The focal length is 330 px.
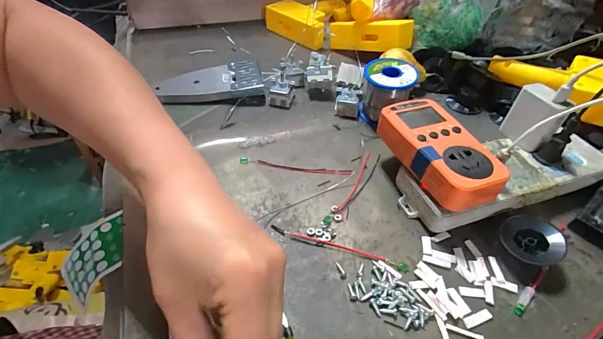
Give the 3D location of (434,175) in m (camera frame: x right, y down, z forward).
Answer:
(0.117, 0.005, 0.289)

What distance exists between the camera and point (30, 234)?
1.142 m

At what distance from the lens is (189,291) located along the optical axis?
15.8cm

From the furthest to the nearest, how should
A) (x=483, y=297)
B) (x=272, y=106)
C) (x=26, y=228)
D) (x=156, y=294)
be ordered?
(x=26, y=228), (x=272, y=106), (x=483, y=297), (x=156, y=294)

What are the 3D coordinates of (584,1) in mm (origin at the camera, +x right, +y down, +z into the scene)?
(401, -238, 464)

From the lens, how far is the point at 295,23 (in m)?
0.579

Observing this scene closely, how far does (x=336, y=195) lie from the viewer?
0.344 meters

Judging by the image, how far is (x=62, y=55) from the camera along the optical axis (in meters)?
0.223

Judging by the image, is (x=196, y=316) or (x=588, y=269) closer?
(x=196, y=316)

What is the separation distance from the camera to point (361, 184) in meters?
0.354

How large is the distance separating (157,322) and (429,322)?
210 mm

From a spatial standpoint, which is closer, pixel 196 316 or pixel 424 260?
pixel 196 316

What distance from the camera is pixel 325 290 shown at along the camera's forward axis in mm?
271

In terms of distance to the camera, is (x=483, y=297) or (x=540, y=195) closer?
(x=483, y=297)

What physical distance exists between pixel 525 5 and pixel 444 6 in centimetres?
13.7

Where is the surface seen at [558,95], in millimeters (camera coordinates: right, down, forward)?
(251, -72, 321)

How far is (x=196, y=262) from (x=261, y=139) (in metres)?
0.256

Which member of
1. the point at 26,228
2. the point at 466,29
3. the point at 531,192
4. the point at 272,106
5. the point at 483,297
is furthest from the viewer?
the point at 26,228

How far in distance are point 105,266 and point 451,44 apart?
54.2cm

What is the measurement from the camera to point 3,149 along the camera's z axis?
1.440 meters

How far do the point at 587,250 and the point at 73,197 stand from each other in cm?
150.9

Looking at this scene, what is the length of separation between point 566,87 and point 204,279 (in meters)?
0.361

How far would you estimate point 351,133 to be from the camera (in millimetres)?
418
